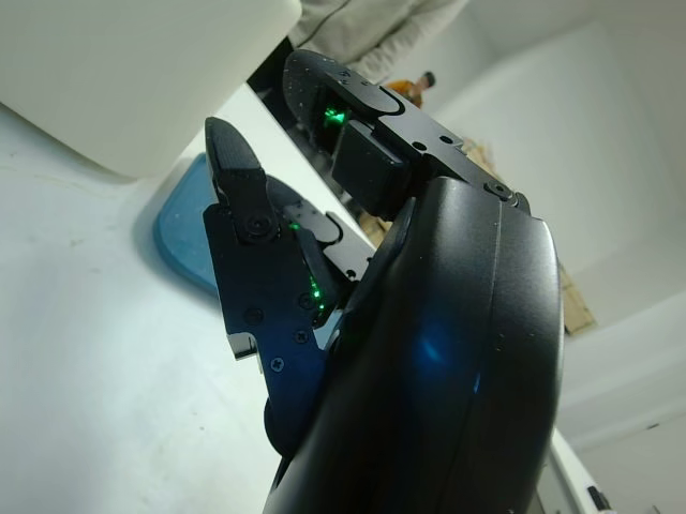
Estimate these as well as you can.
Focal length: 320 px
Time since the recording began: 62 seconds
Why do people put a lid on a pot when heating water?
A lid keeps the heat in, so the water boils sooner.

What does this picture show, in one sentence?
It shows a close view of a dark mechanical gripper above a white surface, with a blue object and an off-white object nearby.

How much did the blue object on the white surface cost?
The photo can't tell me that.

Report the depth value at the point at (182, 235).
238 millimetres.

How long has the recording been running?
62 seconds

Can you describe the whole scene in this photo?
A black robotic gripper with glowing green lights reaches over a white surface. A smooth off-white object is at the upper left, and a blue object with rounded corners sits partly behind the gripper. In the background there are pale walls and part of a person in light-coloured clothing.

